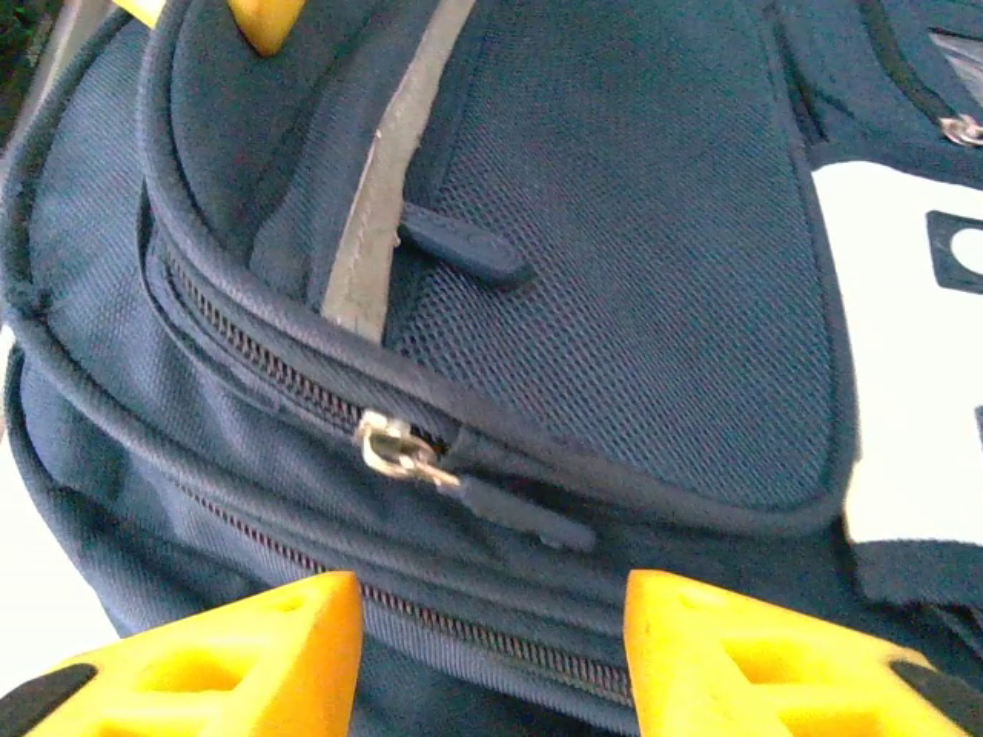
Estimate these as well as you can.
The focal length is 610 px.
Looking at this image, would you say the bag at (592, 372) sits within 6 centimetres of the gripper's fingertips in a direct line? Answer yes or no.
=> yes
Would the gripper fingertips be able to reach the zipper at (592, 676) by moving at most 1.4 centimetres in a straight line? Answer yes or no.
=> no
